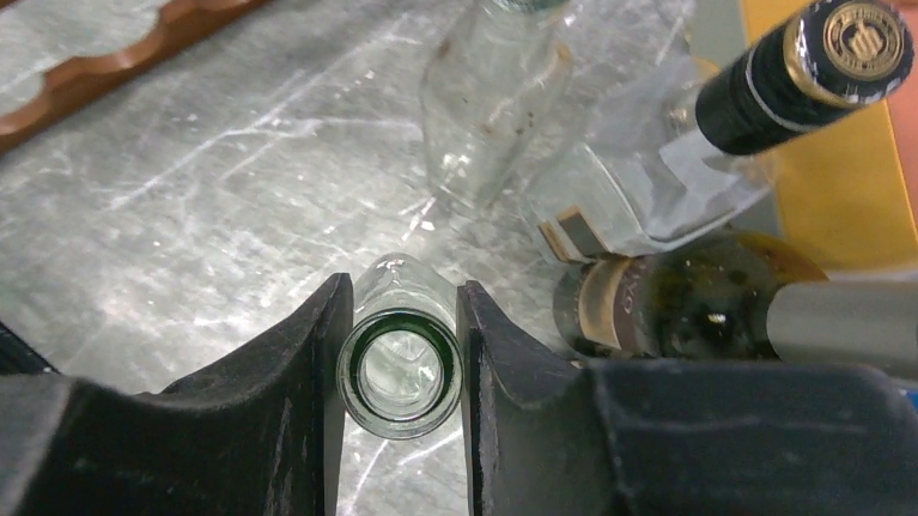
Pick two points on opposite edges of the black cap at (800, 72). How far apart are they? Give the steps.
Actual span ~ 2.7 cm
Edge pixels: (778, 27), (826, 123)
Apparent span = sqrt((826 - 778)**2 + (123 - 27)**2) = 107 px
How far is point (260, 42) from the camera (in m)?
0.416
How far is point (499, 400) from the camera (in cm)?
7.4
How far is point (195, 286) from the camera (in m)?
0.392
